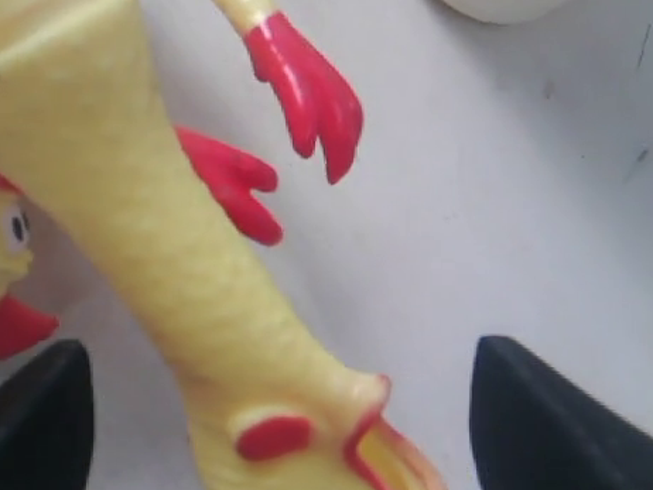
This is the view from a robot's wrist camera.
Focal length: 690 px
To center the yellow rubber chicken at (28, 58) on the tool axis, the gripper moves 3.7 centimeters to the left and 5.6 centimeters up.
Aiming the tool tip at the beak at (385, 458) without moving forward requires 2.2 centimeters to the right and 3.0 centimeters down.
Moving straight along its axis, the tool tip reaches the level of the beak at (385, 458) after 1.8 centimeters.
